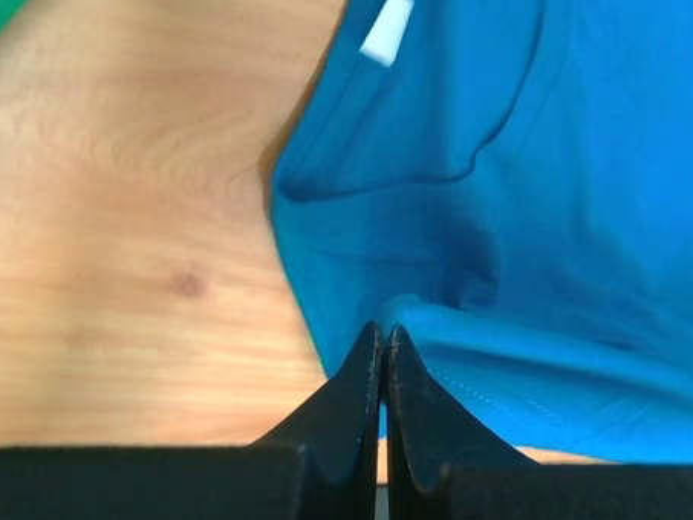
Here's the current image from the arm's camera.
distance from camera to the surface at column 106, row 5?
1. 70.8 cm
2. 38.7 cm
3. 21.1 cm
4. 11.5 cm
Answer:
3
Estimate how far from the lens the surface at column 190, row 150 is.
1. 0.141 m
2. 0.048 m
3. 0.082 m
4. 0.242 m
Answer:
4
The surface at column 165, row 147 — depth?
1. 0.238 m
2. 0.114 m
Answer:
1
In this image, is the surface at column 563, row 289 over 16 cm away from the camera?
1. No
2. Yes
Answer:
2
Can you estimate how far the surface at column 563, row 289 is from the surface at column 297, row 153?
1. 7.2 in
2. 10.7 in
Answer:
1
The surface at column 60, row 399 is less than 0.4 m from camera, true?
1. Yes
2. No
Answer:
1
